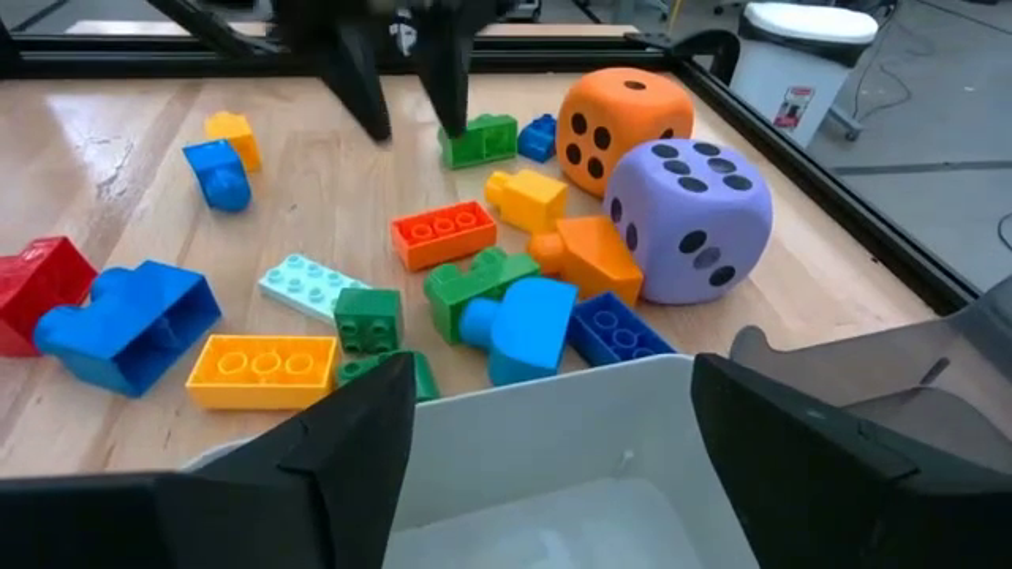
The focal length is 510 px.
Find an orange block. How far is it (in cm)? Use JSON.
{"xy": [445, 234], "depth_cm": 33.4}
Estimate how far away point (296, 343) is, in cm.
26.0
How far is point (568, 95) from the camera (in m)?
0.394
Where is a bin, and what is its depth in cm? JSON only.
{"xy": [807, 41], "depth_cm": 173.4}
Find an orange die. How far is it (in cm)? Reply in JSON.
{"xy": [626, 108], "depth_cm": 36.2}
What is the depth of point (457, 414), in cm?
17.7
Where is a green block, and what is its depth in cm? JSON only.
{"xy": [500, 269], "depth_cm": 29.5}
